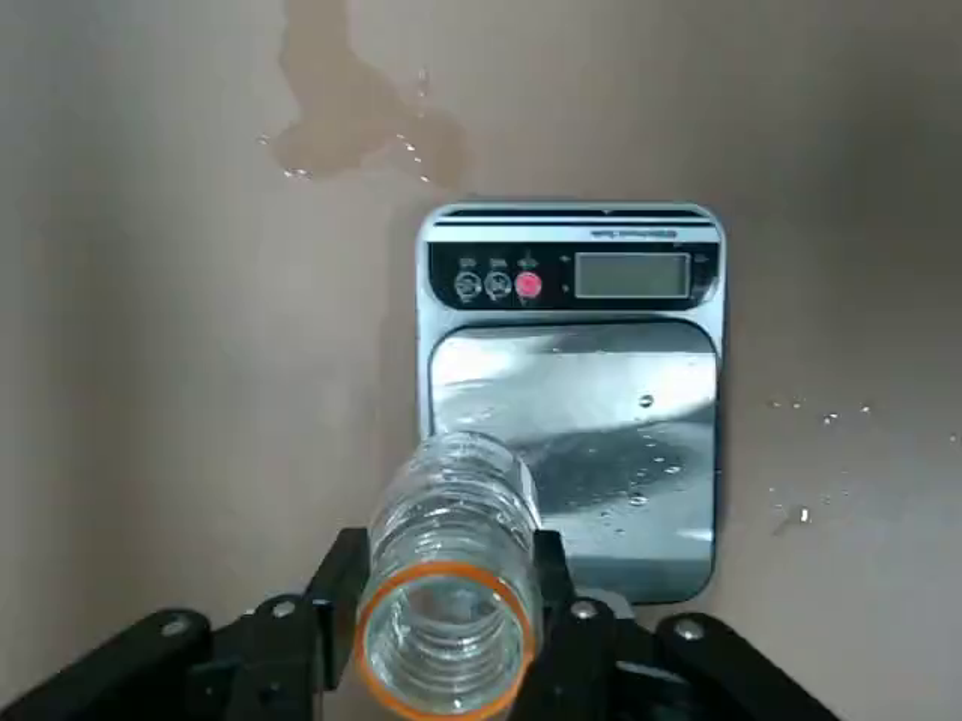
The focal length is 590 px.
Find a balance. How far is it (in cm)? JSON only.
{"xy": [571, 406], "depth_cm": 27.3}
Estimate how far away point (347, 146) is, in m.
0.292
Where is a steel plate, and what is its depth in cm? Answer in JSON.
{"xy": [617, 436], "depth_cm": 27.4}
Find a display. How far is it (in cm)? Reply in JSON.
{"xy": [633, 275], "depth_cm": 27.9}
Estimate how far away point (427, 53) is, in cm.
28.7
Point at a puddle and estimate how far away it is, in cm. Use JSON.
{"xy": [353, 113], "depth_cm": 29.0}
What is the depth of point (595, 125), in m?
0.291
